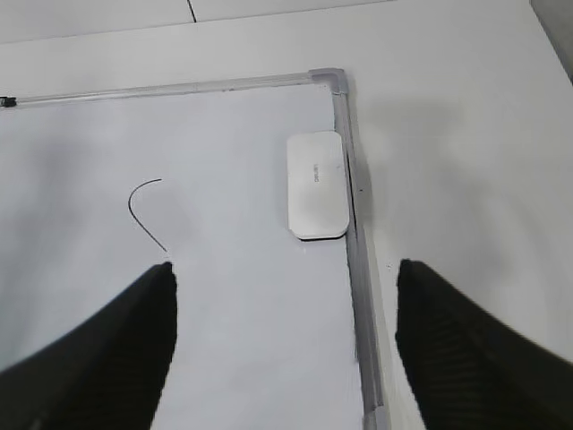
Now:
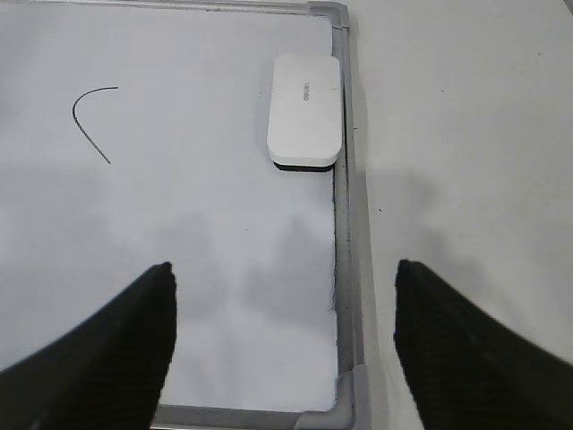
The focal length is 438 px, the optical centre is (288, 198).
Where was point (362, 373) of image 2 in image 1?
[382, 413]
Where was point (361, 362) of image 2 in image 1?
[381, 404]
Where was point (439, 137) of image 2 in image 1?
[432, 193]
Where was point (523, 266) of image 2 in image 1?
[507, 307]
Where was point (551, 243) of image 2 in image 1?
[530, 283]
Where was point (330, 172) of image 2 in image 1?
[343, 238]
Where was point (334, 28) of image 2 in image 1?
[334, 94]
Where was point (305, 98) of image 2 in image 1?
[316, 180]
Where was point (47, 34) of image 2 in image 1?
[95, 134]
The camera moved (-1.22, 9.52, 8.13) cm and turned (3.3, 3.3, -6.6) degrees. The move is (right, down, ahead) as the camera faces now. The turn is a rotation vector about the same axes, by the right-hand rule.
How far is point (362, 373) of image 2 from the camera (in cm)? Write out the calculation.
Match in image 1: (382, 413)
Lens distortion: small
Corrected for the turn = (382, 413) rotated by (-3.3, -3.3, 6.6) degrees = (331, 451)
Disparity in y = 451 - 373 = 78 px
Pixels from centre = 451 - 198 = 253 px
Depth = (focal length · move down - pixels from centre · move ahead) / disparity = (438 · 9.52 - 253 · 8.13) / 78 = (4169.76 - 2056.89) / 78 = 2112.87 / 78 = 27.1 cm
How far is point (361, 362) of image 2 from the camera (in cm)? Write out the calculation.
Match in image 1: (381, 404)
Lens distortion: small
Corrected for the turn = (381, 404) rotated by (-3.3, -3.3, 6.6) degrees = (331, 442)
Disparity in y = 442 - 362 = 80 px
Pixels from centre = 442 - 198 = 244 px
Depth = (focal length · move down - pixels from centre · move ahead) / disparity = (438 · 9.52 - 244 · 8.13) / 80 = (4169.76 - 1983.72) / 80 = 2186.04 / 80 = 27.3 cm
